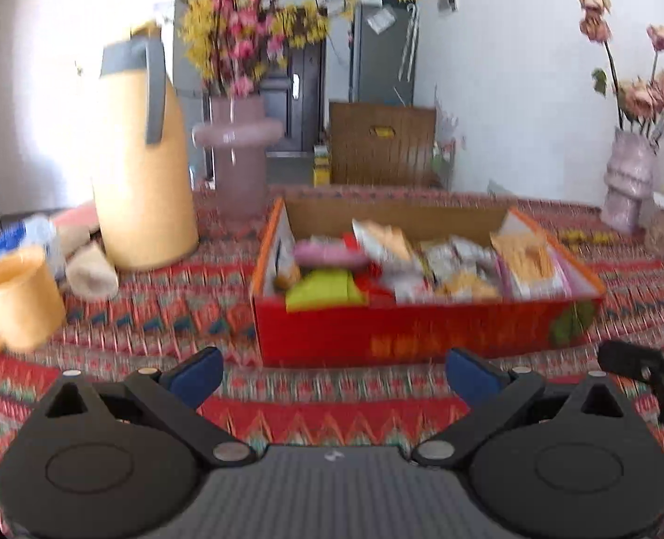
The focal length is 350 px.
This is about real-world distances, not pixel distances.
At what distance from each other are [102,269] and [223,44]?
0.332 meters

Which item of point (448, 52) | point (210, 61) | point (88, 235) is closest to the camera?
point (210, 61)

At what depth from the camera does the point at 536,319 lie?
0.868 ft

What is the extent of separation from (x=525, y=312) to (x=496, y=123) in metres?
1.565

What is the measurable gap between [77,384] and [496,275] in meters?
0.337

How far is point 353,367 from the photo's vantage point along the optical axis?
281mm

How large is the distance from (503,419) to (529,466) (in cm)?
1.9

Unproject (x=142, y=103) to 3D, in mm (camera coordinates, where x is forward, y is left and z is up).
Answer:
(320, 214, 186)

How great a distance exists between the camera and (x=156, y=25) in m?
0.306

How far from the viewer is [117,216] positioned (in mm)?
368

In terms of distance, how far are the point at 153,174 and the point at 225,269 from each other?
0.145 m

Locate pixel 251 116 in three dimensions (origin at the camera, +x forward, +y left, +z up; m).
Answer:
(0.494, 0.125, 0.235)

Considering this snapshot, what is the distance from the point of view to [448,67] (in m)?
1.963

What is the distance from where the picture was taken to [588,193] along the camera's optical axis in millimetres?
893

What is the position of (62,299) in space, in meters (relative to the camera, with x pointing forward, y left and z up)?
(0.327, 0.324, -0.038)

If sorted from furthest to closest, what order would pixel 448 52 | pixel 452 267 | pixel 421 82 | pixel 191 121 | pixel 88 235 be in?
pixel 191 121 > pixel 421 82 > pixel 448 52 > pixel 88 235 > pixel 452 267

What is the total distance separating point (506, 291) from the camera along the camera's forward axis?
290mm

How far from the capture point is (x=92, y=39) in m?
1.887

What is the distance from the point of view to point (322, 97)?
433.5 cm

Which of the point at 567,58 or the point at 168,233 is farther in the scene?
the point at 567,58

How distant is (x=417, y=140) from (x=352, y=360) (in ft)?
3.641

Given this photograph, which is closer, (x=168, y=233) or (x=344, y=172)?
(x=168, y=233)
